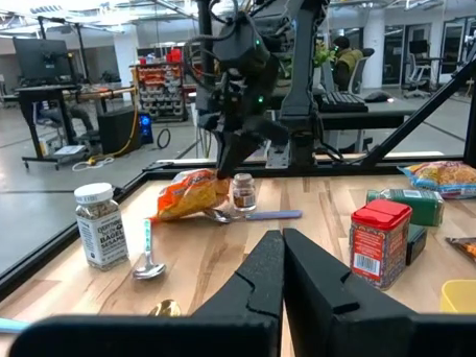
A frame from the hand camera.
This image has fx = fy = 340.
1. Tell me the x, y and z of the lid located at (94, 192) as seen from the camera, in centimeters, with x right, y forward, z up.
[-19.4, 42.2, -1.1]
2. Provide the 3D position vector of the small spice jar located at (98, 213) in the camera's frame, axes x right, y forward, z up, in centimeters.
[-19.1, 42.7, -3.8]
